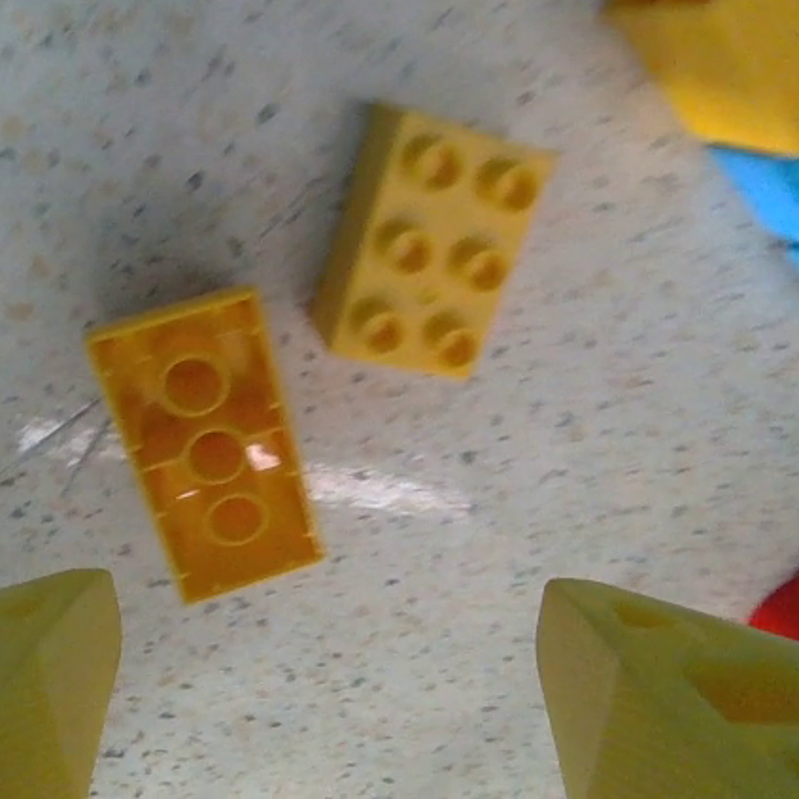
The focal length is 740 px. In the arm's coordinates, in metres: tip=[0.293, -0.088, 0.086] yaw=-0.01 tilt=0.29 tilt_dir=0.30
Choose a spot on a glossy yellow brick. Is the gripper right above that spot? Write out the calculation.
Glossy yellow brick: pixel (726, 23)
Where the gripper would land: (249, 416)
Error right in the picture ≈ 0.081 m
Error up in the picture ≈ 0.071 m
Picture right, in the arm's axes = (cos(yaw), sin(yaw)) = (cos(-0.01), sin(-0.01)) = (1.000, -0.010)
Picture up, in the arm's axes = (-sin(yaw), cos(yaw)) = (0.010, 1.000)
Move = error right × picture right + error up × picture up = 0.081 × (1.000, -0.010) + 0.071 × (0.010, 1.000) = (0.082, 0.070) m
Goal = tip + move = (0.293, -0.088) + (0.082, 0.070) = (0.375, -0.018) m
Distance to move = √(0.082² + 0.070²) = 0.108 m
Lined up (within 0.02 m)? 0.108 ≥ 0.02, so no
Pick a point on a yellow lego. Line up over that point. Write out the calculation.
Yellow lego: pixel (437, 214)
Where the gripper would land: (249, 416)
Error right in the picture ≈ 0.037 m
Error up in the picture ≈ 0.038 m
Picture right, in the arm's axes = (cos(yaw), sin(yaw)) = (cos(-0.01), sin(-0.01)) = (1.000, -0.010)
Picture up, in the arm's axes = (-sin(yaw), cos(yaw)) = (0.010, 1.000)
Move = error right × picture right + error up × picture up = 0.037 × (1.000, -0.010) + 0.038 × (0.010, 1.000) = (0.037, 0.038) m
Goal = tip + move = (0.293, -0.088) + (0.037, 0.038) = (0.330, -0.050) m
Distance to move = √(0.037² + 0.038²) = 0.053 m
Already lined up (within 0.02 m)? 0.053 ≥ 0.02, so no
